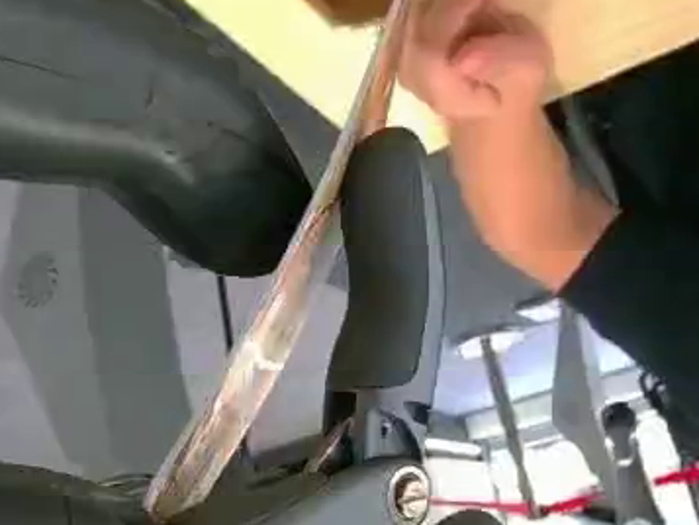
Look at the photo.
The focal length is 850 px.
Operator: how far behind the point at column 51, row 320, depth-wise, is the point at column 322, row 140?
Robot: By about 0.92 metres.
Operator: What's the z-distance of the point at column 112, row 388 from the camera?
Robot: It's about 1.27 metres away.
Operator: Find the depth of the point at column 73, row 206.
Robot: It's about 1.36 metres away.
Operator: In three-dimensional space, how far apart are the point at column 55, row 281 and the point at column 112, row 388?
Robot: The distance is about 0.21 metres.
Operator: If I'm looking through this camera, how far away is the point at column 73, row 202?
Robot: About 1.36 metres from the camera.
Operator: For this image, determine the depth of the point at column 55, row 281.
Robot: It's about 1.34 metres away.
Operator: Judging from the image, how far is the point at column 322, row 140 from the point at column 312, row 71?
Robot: I get 1.70 metres.
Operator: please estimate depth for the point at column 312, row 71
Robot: I'd estimate 0.56 metres.
